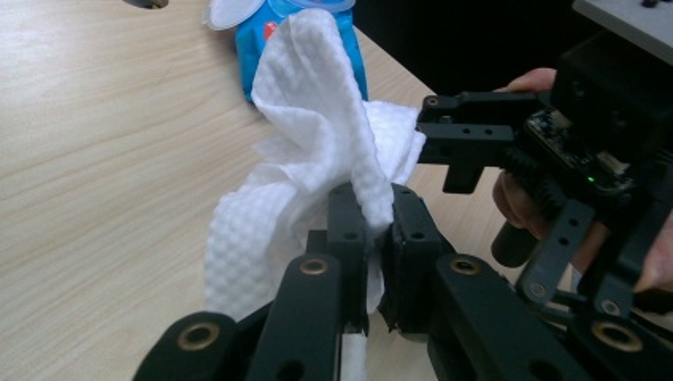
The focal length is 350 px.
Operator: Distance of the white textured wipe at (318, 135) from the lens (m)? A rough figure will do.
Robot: I'd estimate 0.11 m.
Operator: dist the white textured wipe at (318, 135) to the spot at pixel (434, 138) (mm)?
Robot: They're about 74 mm apart.
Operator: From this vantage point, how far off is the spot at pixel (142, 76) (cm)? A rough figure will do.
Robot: 27 cm.
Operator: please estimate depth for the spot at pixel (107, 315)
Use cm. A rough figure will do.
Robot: It's 17 cm away.
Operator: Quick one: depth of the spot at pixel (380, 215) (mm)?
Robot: The camera is 91 mm from the spot at pixel (380, 215).
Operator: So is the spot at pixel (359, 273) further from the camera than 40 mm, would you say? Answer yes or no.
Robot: Yes.
